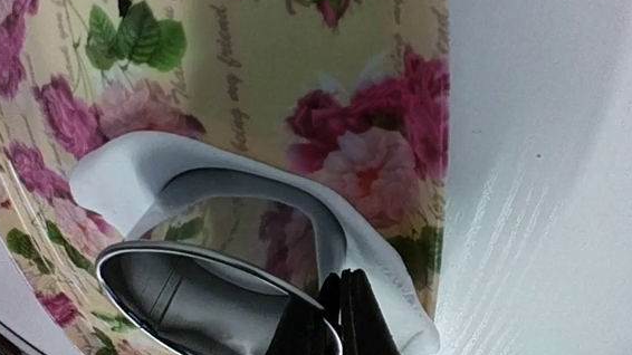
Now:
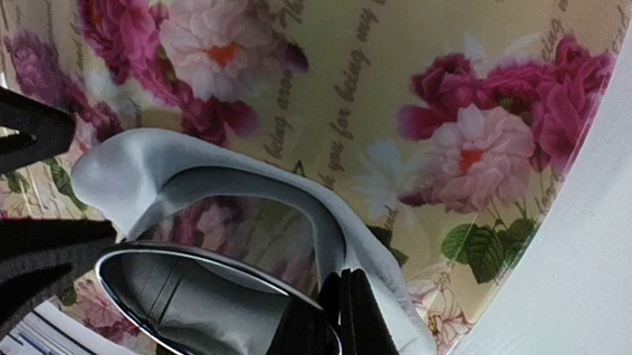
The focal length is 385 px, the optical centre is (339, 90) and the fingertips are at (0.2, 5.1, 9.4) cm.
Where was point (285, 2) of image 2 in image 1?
[172, 84]
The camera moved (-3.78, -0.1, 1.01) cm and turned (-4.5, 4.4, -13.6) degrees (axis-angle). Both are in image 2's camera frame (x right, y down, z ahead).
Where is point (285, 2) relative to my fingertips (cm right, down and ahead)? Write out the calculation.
In image 1: (172, 84)
Lens distortion: small
With the camera's turn undone = (172, 84) rotated by (4.5, -4.4, 13.6) degrees = (144, 9)
Parallax in x = 144 - 285 = -141 px
Pixels from centre = 144 - 339 = -195 px
Depth = (focal length * move right - pixels from centre * move ahead) / parallax = (385 * (-3.78) - (-195) * 1.01) / (-141) = (-1455.3 - (-196.95)) / (-141) = -1258.35 / (-141) = 8.9 cm
Right of the camera = (x - centre x) * depth / focal length = (285 - 339) * 8.9 / 385 = -1.2 cm
Down from the camera = (y - centre y) * depth / focal length = (2 - 90) * 8.9 / 385 = -2.0 cm
Offset = (right, down, depth) - fingertips = (-1.2, -2.0, 8.9) - (0.2, 5.1, 9.4) = (-1.4, -7.1, -0.5) cm
If I closed now, would that point be between the fingertips? no
